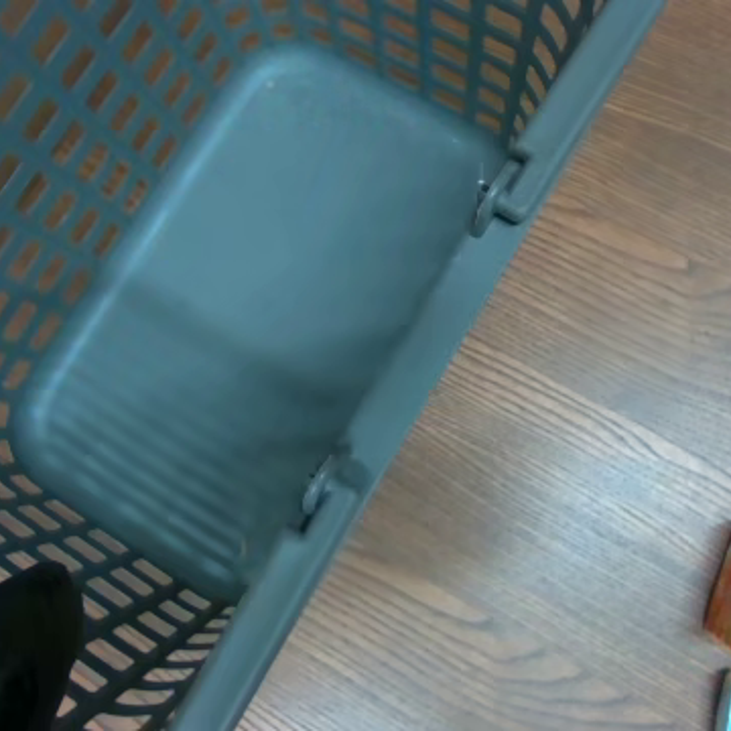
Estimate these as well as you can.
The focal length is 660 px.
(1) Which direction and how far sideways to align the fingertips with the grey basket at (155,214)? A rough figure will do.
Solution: 195mm left.
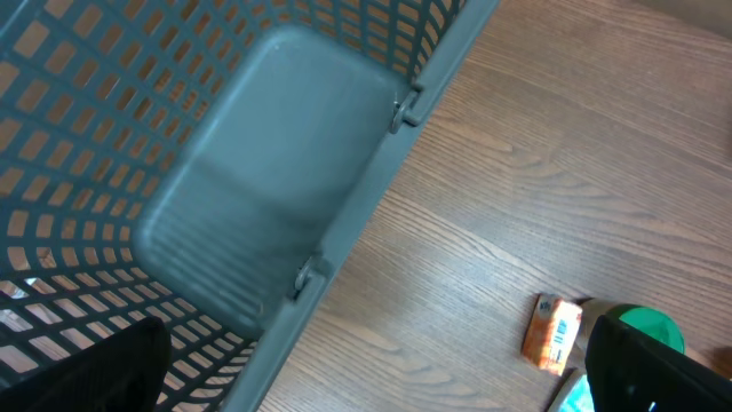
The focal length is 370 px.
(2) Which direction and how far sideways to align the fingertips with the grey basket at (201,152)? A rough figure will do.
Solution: 208mm left.
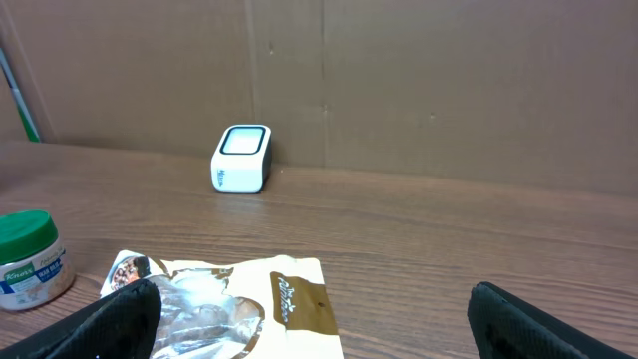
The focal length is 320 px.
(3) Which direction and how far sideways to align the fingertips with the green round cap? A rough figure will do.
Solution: 290mm left.
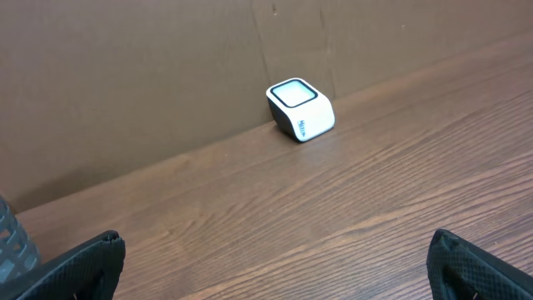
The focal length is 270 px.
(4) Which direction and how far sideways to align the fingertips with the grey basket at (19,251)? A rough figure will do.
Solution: 317mm left.
